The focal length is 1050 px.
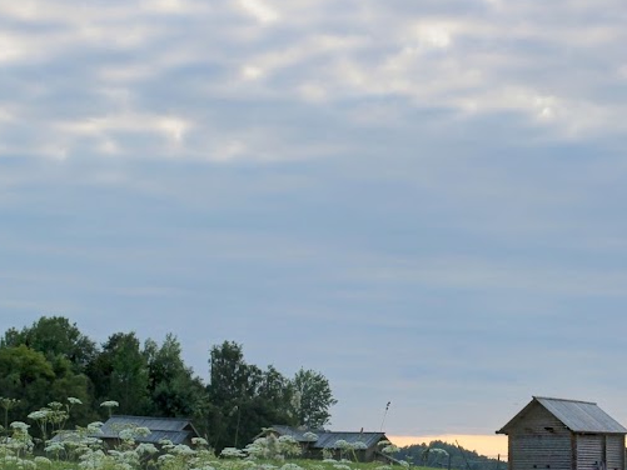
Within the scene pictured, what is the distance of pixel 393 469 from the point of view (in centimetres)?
1156

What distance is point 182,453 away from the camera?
11.2 metres

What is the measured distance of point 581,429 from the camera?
50.2 metres

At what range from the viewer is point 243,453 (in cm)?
1181

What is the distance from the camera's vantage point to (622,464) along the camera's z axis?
180ft

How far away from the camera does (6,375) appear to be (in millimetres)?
67369

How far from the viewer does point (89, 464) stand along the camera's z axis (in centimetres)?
1007
